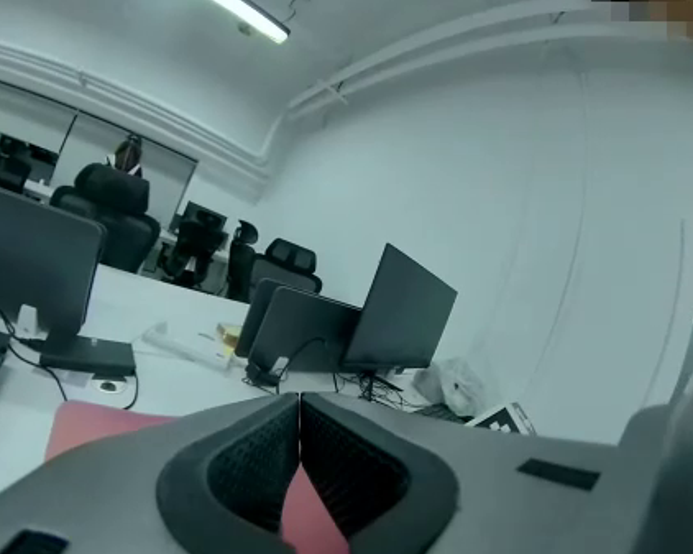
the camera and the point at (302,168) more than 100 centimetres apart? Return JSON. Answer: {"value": true}
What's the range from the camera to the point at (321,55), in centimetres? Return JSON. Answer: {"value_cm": 223.0}
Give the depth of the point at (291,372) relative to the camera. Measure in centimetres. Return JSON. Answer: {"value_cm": 71.7}
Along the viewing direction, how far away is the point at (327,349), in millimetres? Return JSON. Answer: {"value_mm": 769}
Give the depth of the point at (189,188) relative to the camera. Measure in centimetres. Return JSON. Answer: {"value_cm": 277.8}
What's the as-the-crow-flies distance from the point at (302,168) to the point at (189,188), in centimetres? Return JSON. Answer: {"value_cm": 156.4}
